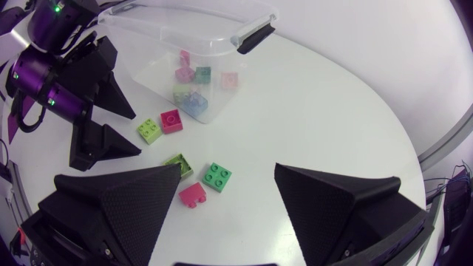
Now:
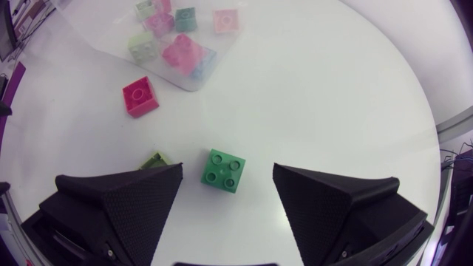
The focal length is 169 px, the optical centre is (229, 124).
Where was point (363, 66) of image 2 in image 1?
[332, 111]
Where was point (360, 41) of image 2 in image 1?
[335, 92]
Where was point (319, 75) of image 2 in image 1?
[291, 119]
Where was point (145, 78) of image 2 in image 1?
[176, 110]
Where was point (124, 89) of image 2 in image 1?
[161, 114]
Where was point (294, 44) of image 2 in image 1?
[276, 97]
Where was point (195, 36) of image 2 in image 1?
[209, 87]
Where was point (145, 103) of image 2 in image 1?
[175, 125]
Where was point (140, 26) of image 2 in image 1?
[171, 72]
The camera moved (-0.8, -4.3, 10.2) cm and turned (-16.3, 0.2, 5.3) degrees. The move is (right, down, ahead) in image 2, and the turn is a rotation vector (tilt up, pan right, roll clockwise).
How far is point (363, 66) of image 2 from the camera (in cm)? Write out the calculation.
Match in image 1: (332, 111)
Lens distortion: too large to triangulate
Depth by eye ≈ 22.6 cm
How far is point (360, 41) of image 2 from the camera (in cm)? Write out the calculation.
Match in image 1: (335, 92)
Lens distortion: too large to triangulate
Depth by eye ≈ 25.1 cm
